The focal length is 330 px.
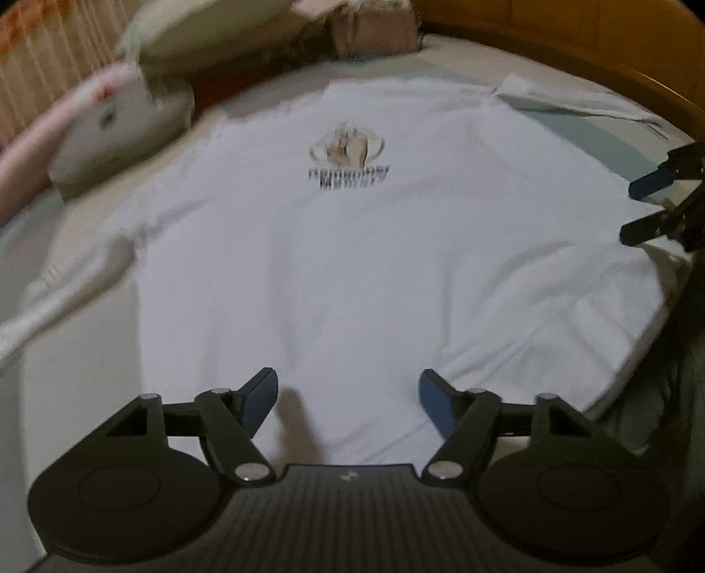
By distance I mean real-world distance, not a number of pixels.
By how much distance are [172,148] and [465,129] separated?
0.436 metres

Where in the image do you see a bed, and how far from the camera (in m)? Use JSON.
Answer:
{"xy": [607, 141], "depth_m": 0.294}

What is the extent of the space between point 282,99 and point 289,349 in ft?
1.541

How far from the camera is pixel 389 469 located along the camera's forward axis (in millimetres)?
58

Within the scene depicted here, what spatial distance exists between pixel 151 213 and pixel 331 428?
0.301 metres

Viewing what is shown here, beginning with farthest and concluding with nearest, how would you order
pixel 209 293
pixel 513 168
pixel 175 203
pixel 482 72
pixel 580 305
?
pixel 482 72
pixel 175 203
pixel 513 168
pixel 209 293
pixel 580 305

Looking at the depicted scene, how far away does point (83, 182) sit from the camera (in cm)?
40.7

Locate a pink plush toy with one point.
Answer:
[44,146]

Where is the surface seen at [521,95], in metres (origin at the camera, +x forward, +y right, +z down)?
(0.356, 0.245, -0.284)

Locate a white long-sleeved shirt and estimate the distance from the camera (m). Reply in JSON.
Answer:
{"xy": [352, 246], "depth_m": 0.224}

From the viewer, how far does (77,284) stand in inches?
10.05

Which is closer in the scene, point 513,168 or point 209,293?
point 209,293

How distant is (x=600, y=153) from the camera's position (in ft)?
0.911

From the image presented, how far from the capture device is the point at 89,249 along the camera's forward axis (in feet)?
0.910

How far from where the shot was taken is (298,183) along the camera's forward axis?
11.22 inches

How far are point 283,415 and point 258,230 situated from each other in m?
0.151

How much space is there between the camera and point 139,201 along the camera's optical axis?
321 mm

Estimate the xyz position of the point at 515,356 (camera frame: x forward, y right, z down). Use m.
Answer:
(0.155, 0.087, 0.032)

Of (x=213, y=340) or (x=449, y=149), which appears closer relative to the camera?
(x=213, y=340)

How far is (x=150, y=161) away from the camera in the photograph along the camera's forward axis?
0.429 metres
